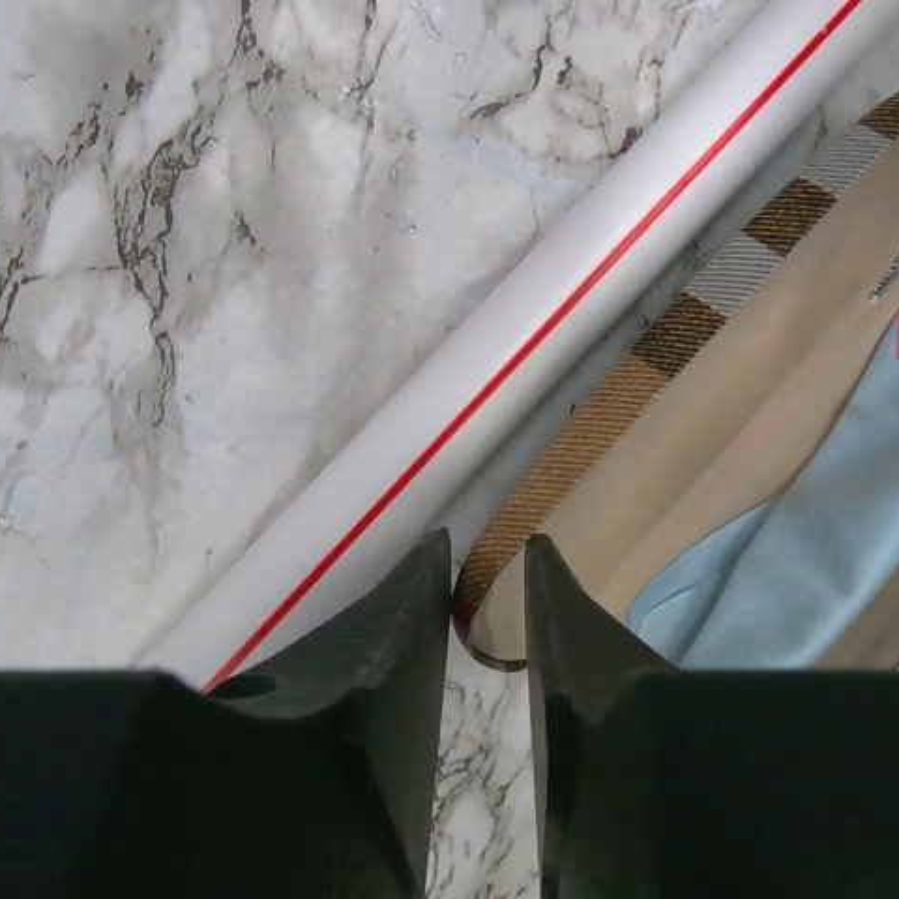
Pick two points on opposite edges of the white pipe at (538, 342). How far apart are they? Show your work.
Actual size ≈ 2.3 cm
Edge pixels: (490, 296), (566, 368)
Apparent size = √((566 − 490)² + (368 − 296)²) = 105 px
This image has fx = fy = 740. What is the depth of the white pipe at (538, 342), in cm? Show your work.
Distance from the camera = focal length × actual size ÷ apparent size = 740 × 2.3 ÷ 105 = 16.2 cm
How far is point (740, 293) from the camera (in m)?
0.150
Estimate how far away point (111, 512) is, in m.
0.165
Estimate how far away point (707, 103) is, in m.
0.160
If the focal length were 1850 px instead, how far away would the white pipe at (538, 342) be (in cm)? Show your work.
Distance from the camera = focal length × actual size ÷ apparent size = 1850 × 2.3 ÷ 105 = 40.5 cm
